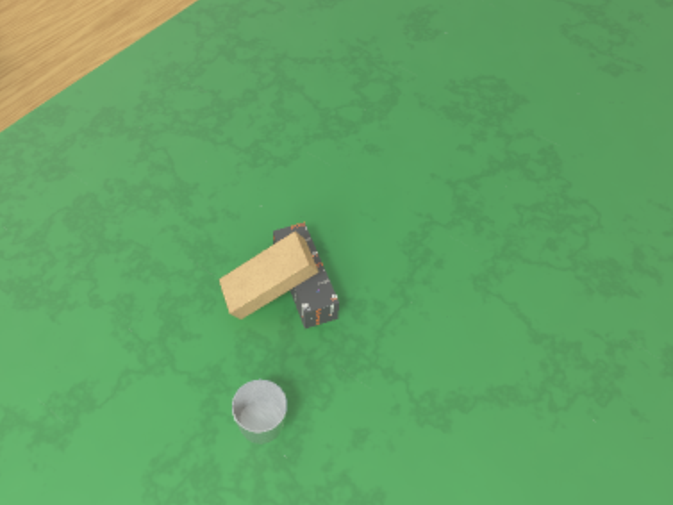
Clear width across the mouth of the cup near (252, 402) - 44 millimetres
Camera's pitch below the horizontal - 56°
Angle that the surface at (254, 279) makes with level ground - 30°
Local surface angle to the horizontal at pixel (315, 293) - 0°
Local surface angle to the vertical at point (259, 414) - 90°
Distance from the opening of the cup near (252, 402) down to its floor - 34 millimetres
